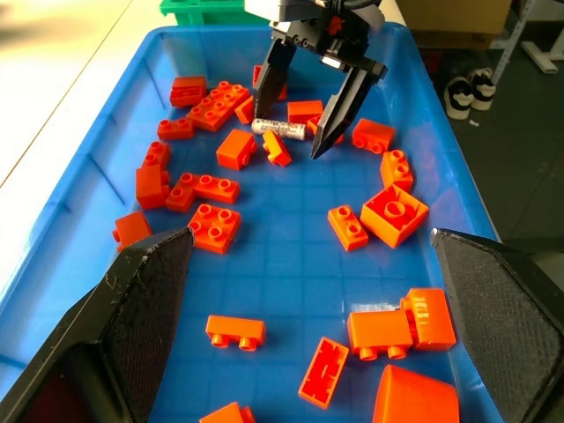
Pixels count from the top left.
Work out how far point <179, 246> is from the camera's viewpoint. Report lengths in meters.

Looks like 0.088 meters.

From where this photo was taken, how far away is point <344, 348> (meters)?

0.177 meters.

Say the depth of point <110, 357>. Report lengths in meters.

About 0.058 meters from the camera.

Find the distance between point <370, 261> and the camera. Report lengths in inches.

I'd estimate 8.8 inches.

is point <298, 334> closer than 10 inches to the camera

yes

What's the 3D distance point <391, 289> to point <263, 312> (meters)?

I'd say 0.079 meters.

